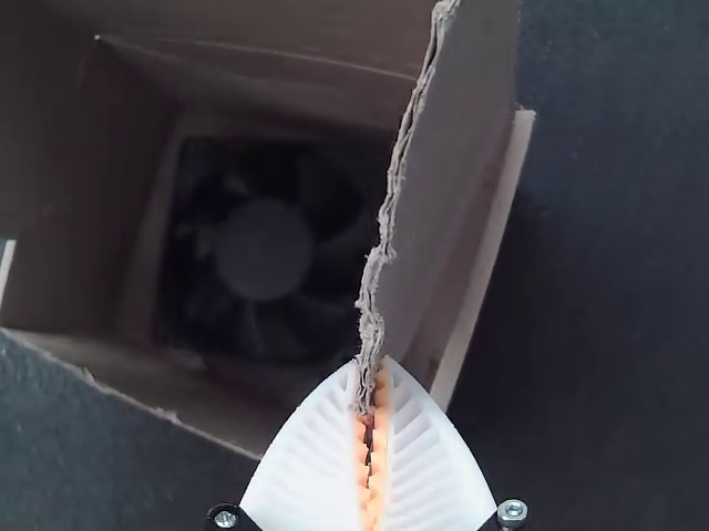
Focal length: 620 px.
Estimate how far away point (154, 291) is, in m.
0.275
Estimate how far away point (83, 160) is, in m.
0.227
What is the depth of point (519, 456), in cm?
24.5
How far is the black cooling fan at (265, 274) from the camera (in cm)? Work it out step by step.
Physical span: about 9.3 cm
Opposite edges: (253, 358), (286, 144)
Apparent span = sqrt((286 - 253)^2 + (358 - 144)^2) = 217 px
Depth = focal length * physical span / apparent span = 620 * 9.3 / 217 = 26.6 cm
